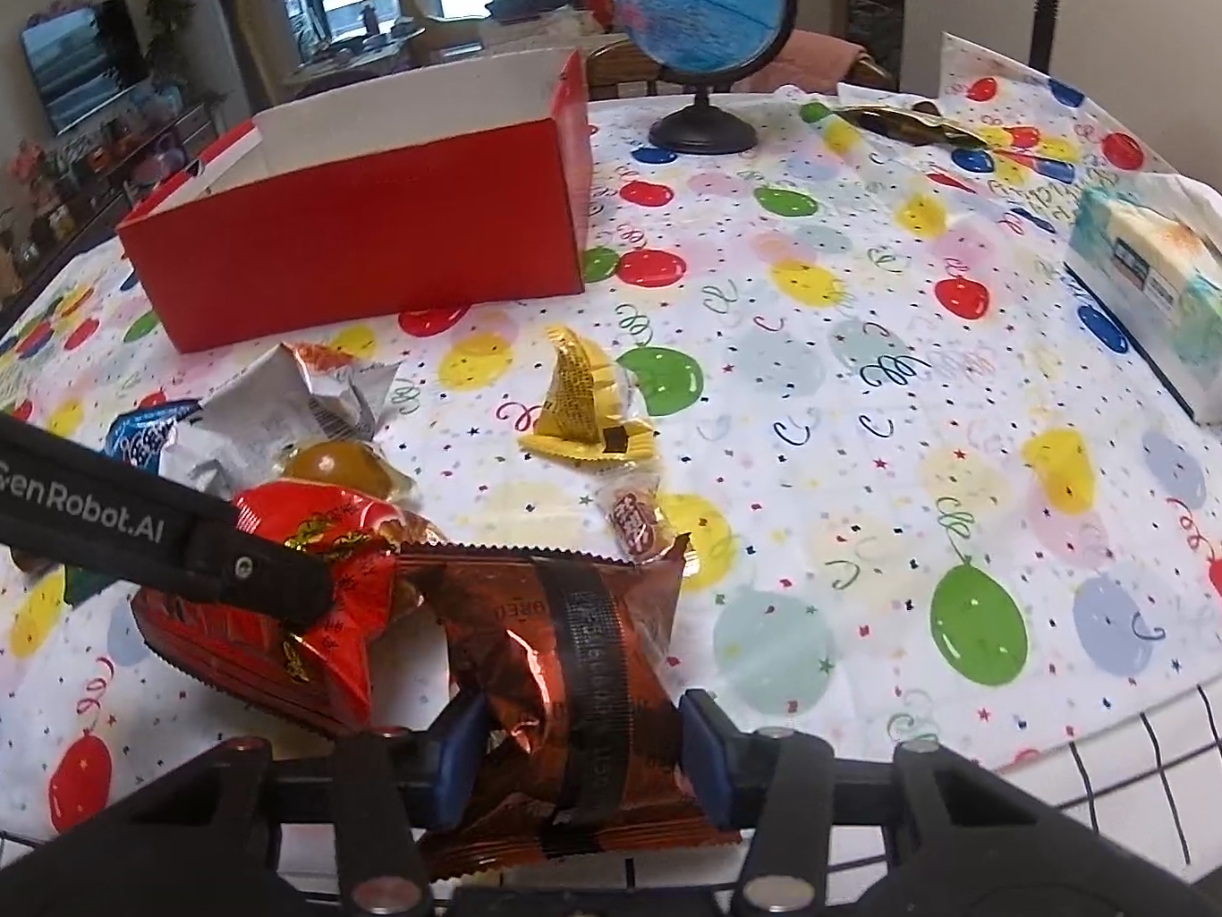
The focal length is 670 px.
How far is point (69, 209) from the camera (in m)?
2.098
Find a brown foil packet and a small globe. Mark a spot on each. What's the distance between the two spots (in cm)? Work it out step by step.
Brown foil packet: pixel (556, 634), depth ≈ 13.2 cm
Small globe: pixel (700, 4), depth ≈ 36.2 cm
Difference across the image ≈ 42.5 cm
Depth difference = 36.2 - 13.2 = 23.0 cm
Distance = √(difference across the image² + depth difference²) = √(42.5² + 23.0²) = 48.3 cm
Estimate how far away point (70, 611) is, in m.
0.254
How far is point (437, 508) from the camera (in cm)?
26.5
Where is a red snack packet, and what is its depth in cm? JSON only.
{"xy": [303, 675], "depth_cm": 16.7}
